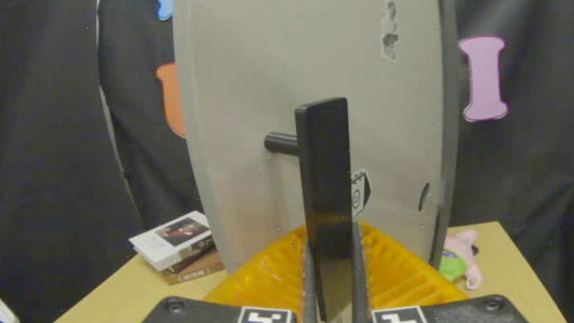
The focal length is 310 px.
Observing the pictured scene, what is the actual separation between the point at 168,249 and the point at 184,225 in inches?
4.84

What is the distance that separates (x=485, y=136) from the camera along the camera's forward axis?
2.674 feet

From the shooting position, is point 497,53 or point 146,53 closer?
point 497,53

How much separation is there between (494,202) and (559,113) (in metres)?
0.424

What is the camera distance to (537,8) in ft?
1.939

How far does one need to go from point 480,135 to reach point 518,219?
435 mm

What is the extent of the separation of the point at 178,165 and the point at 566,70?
141.5 cm

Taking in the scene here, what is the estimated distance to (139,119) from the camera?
3.461ft

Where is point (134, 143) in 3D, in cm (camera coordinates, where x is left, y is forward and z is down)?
(60.7, 110.4, -5.3)

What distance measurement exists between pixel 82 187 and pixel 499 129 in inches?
60.05

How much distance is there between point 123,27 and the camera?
95.2 cm

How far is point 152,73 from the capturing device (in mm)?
983

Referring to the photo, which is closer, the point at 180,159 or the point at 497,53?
the point at 497,53

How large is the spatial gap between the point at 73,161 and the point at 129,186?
295mm

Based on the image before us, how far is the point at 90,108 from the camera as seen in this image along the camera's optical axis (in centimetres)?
101.3

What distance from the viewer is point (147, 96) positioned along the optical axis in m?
1.015

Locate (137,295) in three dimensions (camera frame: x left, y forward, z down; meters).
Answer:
(0.421, 0.686, 0.445)

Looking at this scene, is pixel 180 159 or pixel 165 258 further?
pixel 180 159

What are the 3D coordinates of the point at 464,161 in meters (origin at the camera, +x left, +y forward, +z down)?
(-0.566, 0.866, 0.022)

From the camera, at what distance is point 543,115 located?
71.9cm

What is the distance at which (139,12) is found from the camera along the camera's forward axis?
92.5 centimetres
